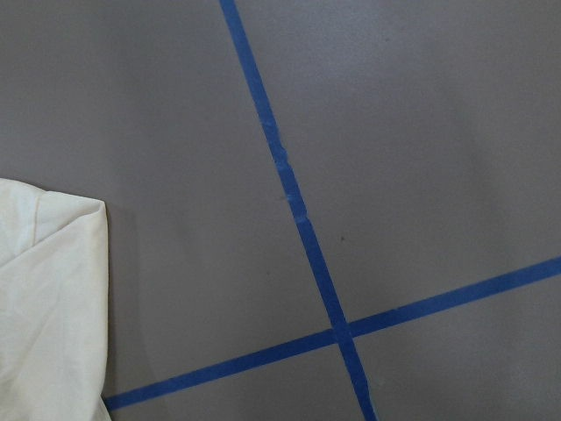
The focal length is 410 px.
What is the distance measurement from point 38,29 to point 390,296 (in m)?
0.325

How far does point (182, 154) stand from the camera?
286 millimetres

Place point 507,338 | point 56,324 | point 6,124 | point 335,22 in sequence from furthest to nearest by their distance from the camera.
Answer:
point 6,124
point 56,324
point 335,22
point 507,338

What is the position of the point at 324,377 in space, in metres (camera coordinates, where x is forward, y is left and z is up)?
(0.265, -0.028, -0.110)

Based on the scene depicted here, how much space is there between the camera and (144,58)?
0.292 metres

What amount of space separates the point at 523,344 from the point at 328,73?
0.207 m

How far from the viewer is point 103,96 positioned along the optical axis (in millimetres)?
299

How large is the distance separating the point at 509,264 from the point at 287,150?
0.507 ft

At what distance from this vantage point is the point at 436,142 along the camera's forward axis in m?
0.253

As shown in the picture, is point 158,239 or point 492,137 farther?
point 158,239

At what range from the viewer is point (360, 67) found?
26.3cm

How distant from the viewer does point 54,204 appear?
11.73 inches

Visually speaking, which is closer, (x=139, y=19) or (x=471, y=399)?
(x=471, y=399)

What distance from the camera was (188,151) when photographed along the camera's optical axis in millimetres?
285

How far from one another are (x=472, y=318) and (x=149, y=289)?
8.47 inches

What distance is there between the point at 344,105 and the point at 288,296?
131 mm

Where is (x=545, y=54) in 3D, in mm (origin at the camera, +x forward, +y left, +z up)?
(242, -158, 93)

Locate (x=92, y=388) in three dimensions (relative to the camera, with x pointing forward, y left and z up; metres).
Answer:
(0.274, 0.128, -0.121)

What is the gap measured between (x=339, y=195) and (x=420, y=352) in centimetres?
11.1

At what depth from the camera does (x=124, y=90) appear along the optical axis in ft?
0.969

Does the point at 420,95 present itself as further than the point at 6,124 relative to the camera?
No

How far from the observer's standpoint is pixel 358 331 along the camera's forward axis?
0.261 metres

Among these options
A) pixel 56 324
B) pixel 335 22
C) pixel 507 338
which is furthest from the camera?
pixel 56 324
